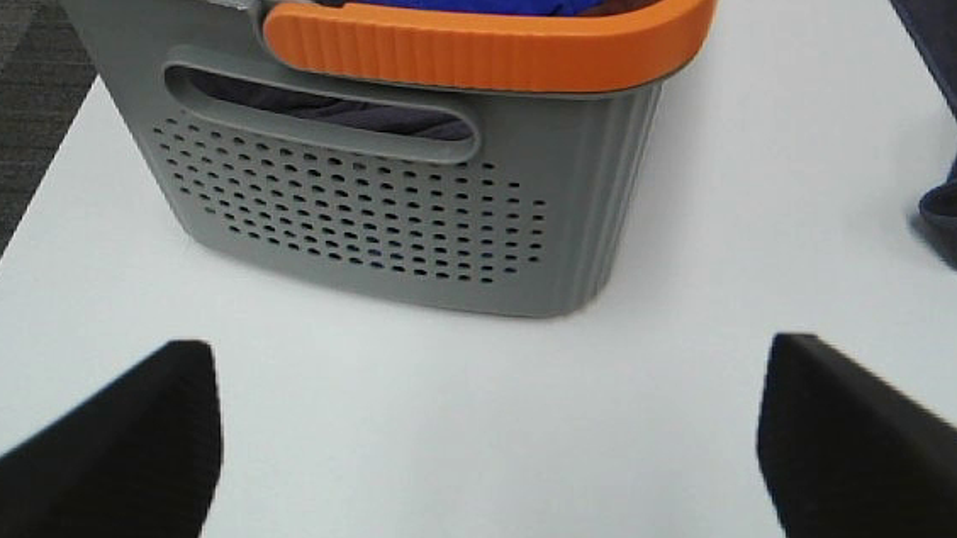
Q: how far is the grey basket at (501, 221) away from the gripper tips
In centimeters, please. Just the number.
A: 22.3
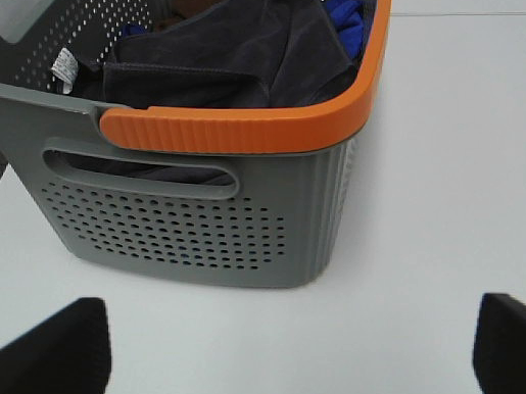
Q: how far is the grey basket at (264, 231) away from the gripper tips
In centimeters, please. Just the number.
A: 22.2
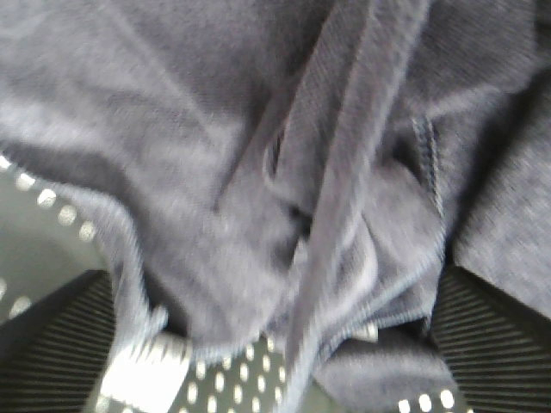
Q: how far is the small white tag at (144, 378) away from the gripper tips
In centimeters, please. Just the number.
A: 6.6
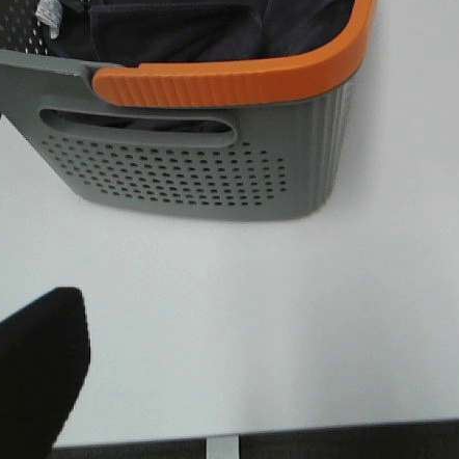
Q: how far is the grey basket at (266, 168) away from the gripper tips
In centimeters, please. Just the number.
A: 23.4
